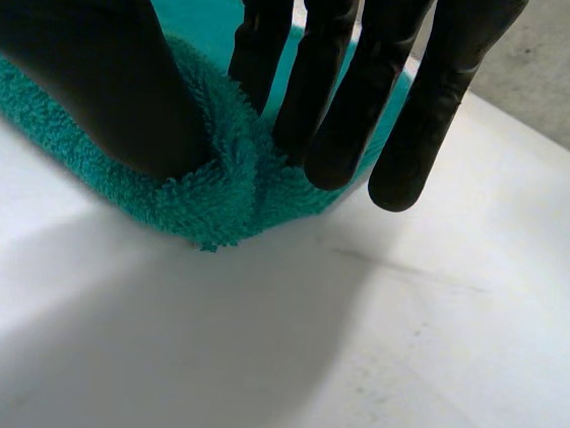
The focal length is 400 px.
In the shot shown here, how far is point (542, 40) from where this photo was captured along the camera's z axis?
0.519 meters

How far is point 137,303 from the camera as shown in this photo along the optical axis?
0.364 feet

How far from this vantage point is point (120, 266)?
0.117 metres

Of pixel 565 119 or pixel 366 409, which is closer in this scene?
pixel 366 409

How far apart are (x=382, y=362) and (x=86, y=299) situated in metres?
0.092

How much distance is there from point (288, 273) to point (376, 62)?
2.98 inches

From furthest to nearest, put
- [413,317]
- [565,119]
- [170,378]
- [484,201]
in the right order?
[565,119] > [484,201] > [413,317] > [170,378]

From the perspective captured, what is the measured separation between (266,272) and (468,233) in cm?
13.7

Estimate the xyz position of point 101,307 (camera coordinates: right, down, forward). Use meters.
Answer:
(-0.049, 0.025, 0.105)

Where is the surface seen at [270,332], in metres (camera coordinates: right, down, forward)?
(-0.004, 0.036, 0.123)

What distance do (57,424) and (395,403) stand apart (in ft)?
0.299

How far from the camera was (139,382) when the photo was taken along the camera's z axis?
0.096 m

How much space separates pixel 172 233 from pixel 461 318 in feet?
0.394

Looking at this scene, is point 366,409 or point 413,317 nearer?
point 366,409

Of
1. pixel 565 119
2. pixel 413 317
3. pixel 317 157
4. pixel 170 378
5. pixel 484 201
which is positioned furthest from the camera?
pixel 565 119

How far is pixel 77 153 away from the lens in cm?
13.3

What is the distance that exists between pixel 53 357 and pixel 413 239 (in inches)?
6.16

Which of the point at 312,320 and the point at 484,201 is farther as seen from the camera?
the point at 484,201

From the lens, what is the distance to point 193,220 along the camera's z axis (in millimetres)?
124

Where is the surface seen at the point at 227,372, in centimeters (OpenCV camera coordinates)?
(-1.6, 4.2, 10.8)

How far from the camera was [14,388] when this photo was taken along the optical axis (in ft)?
0.276

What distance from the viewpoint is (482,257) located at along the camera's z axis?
21.0 cm

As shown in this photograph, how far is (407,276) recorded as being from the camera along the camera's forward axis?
0.565 feet
